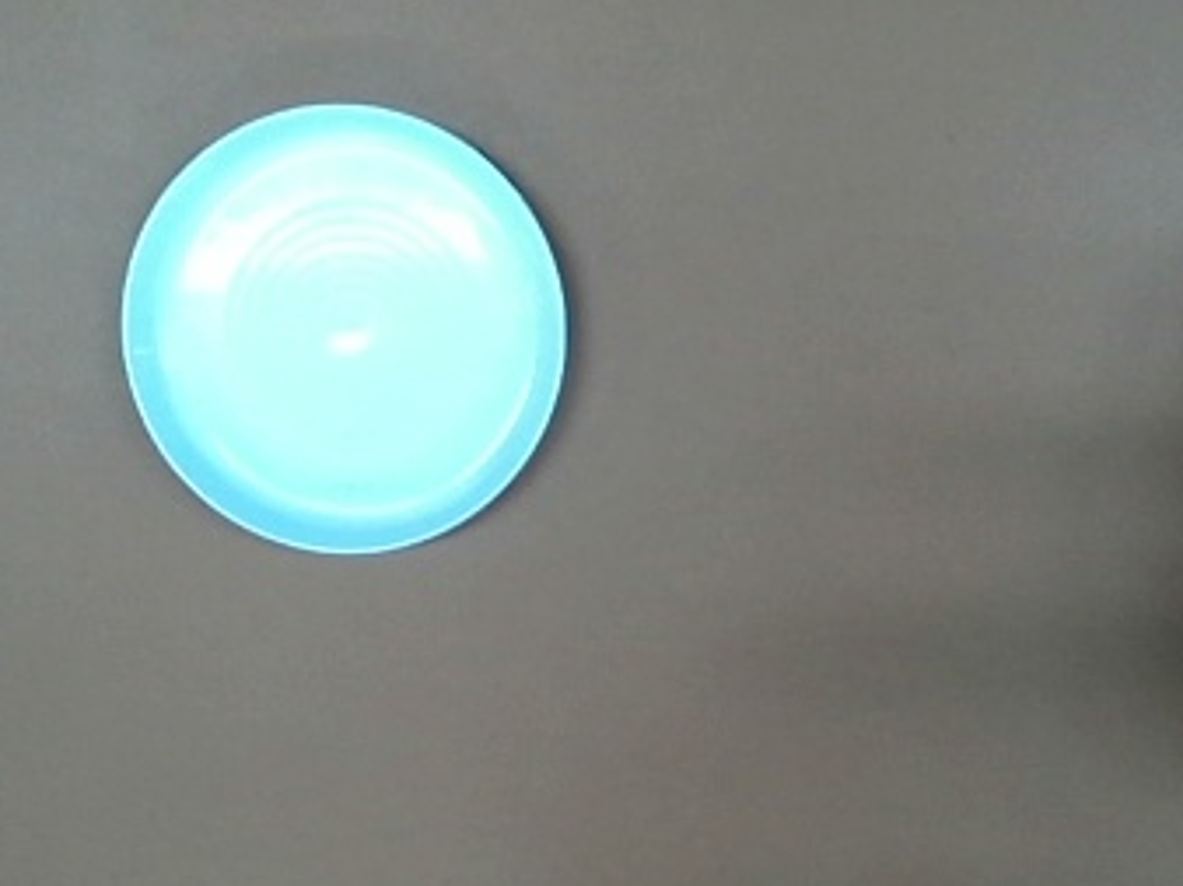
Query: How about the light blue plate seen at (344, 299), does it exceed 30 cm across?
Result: No.
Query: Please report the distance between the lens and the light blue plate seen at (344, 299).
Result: 22.7 in.
